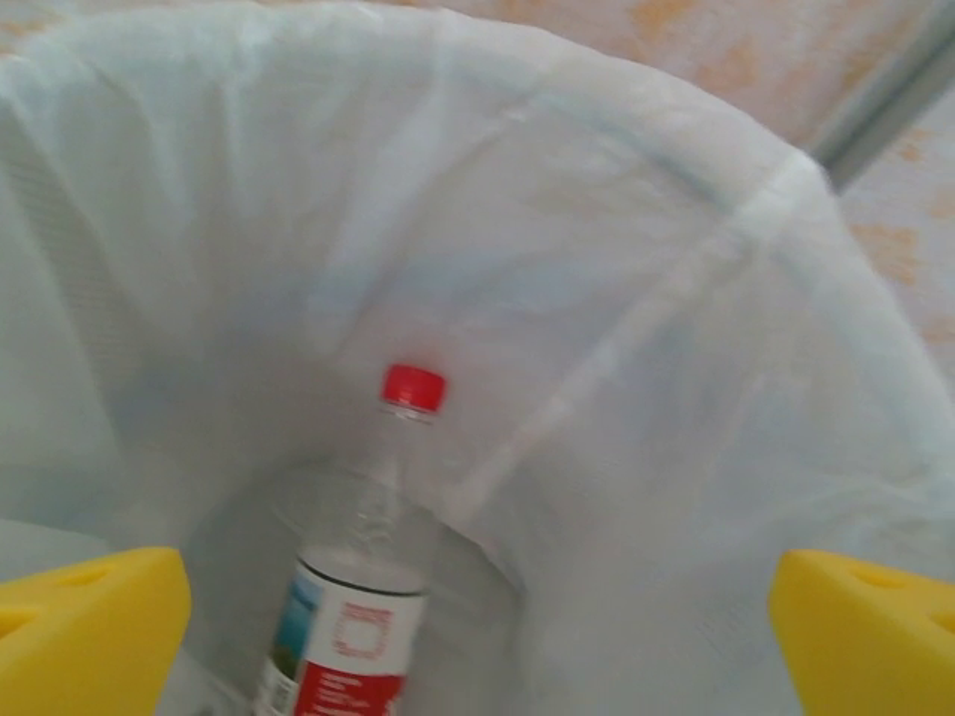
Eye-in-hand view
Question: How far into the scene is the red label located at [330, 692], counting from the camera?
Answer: approx. 10.1 inches

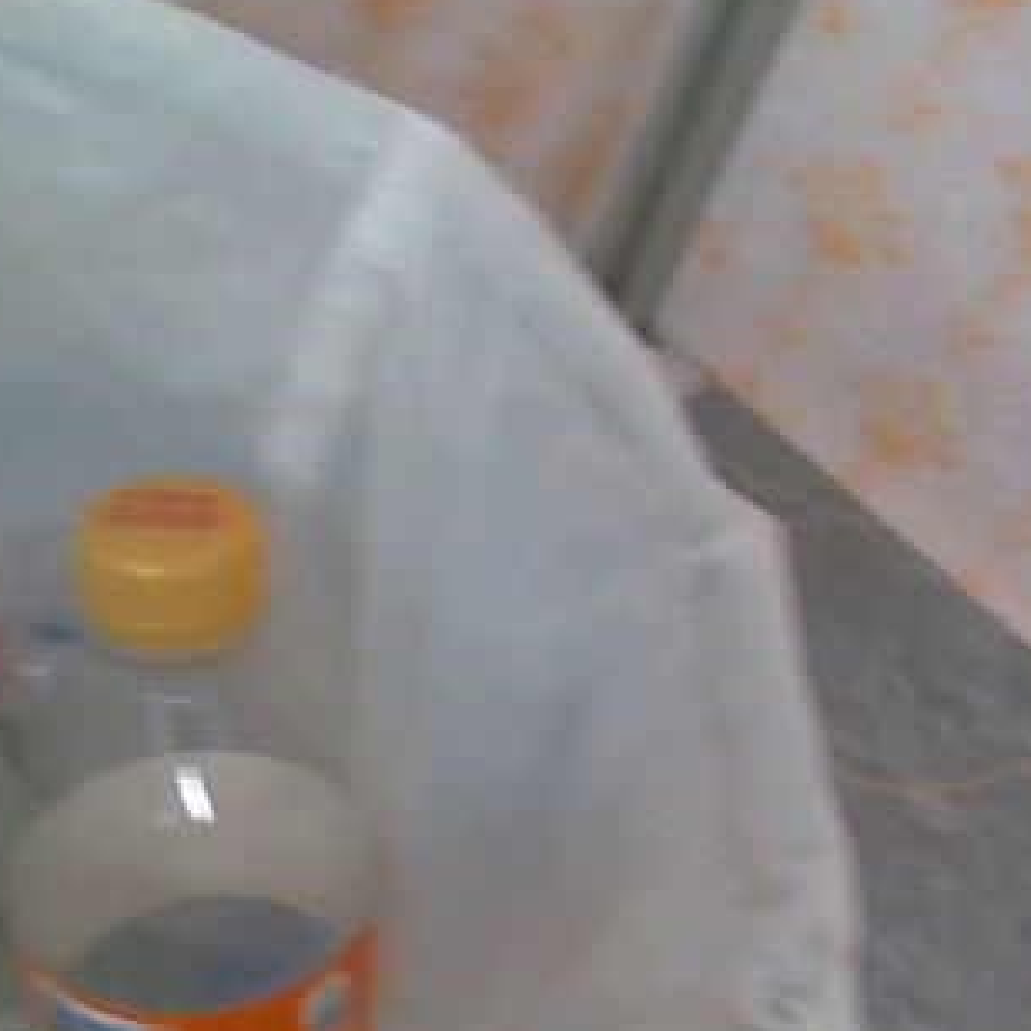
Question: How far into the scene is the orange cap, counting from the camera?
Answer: approx. 8.0 inches

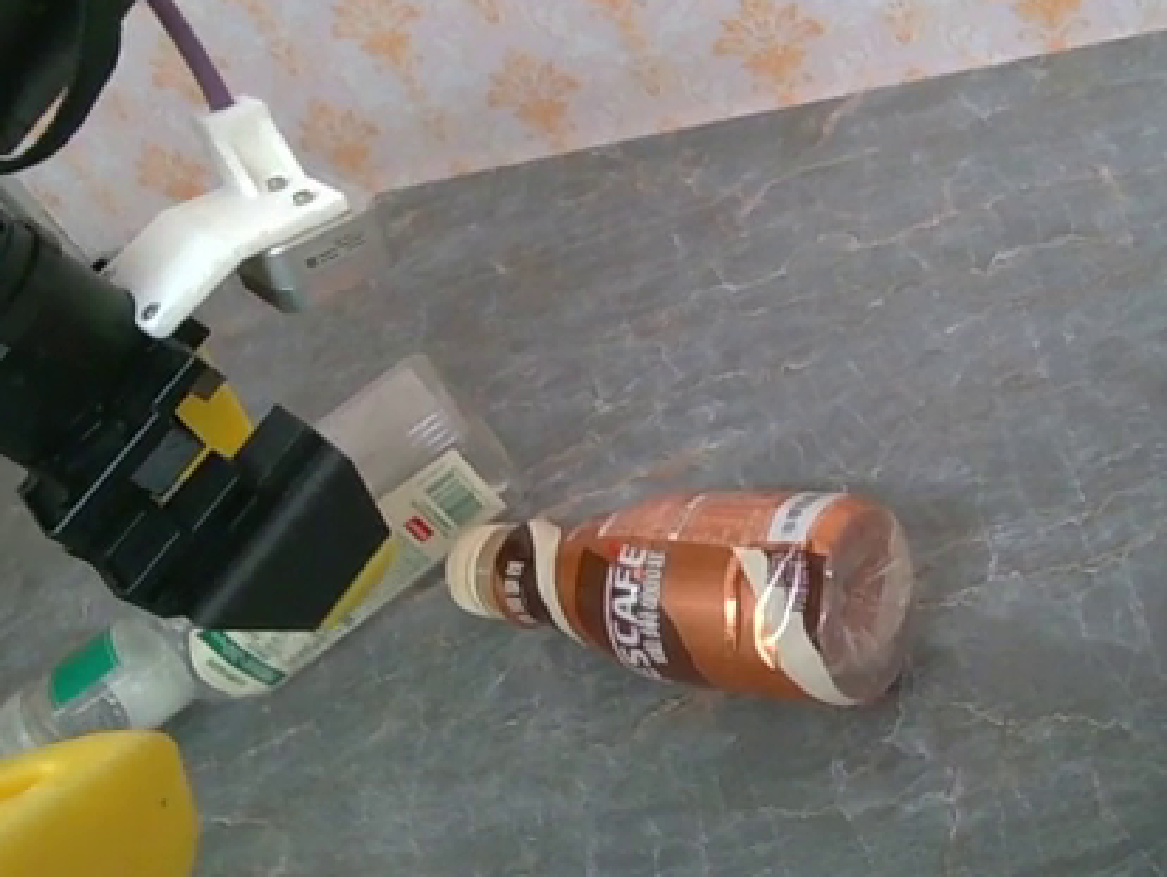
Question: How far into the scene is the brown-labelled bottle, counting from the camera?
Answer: approx. 11.8 inches

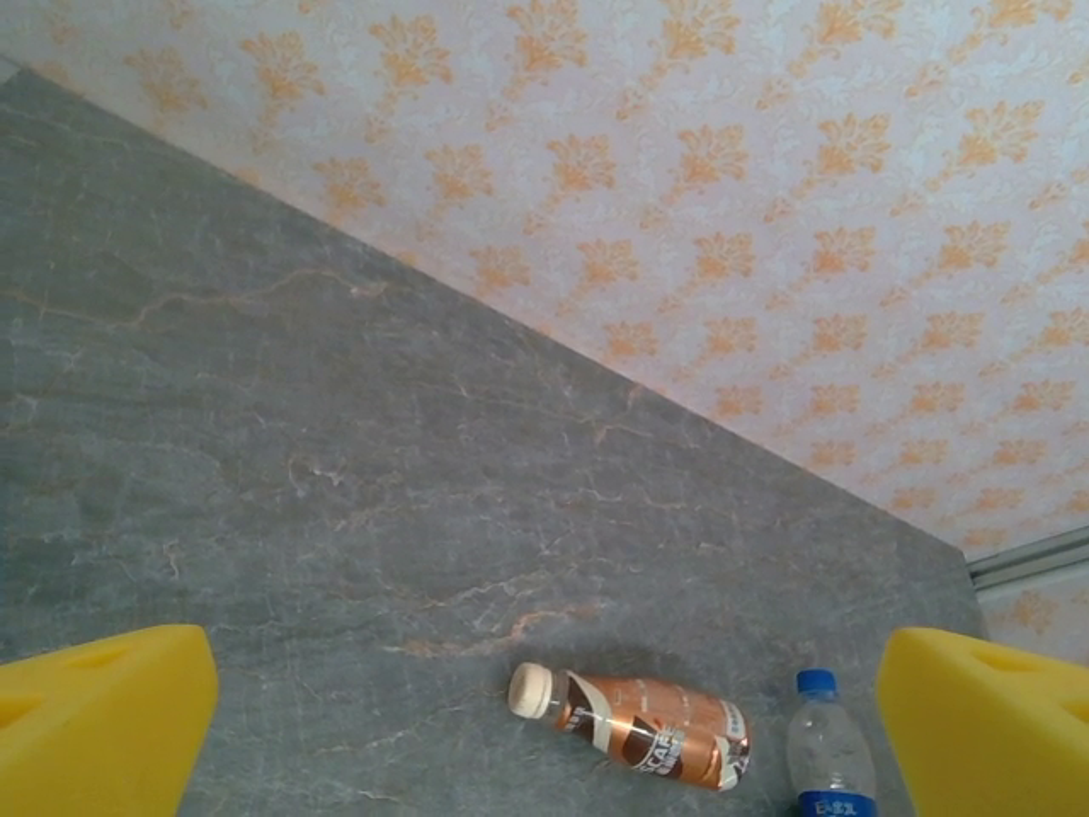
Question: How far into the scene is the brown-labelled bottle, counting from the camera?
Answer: approx. 16.8 inches

